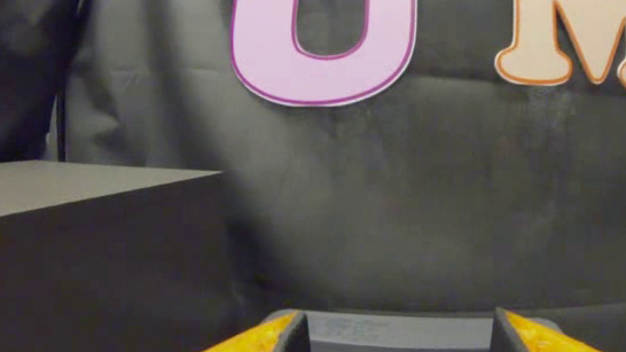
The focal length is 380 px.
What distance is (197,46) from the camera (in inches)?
17.97

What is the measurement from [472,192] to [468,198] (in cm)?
1.0

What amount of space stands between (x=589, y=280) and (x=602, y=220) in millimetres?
92

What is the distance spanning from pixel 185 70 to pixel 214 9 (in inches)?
3.89

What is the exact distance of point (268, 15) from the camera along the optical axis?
0.425 meters

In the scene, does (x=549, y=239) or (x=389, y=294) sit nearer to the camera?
(x=549, y=239)

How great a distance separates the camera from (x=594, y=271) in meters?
0.355

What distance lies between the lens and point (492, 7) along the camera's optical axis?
355 mm

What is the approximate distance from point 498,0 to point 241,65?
0.319 metres

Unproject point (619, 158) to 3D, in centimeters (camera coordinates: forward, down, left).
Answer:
(33.0, -2.4, -35.1)

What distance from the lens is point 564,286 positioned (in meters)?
0.368

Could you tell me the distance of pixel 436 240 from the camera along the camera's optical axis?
0.409 m

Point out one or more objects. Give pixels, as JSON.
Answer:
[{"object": "dark grey boxy block", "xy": [57, 252]}]

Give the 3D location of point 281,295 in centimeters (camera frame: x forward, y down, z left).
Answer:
(47.3, 17.7, 4.8)

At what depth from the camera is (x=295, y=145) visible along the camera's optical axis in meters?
0.439

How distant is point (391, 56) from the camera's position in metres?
0.391
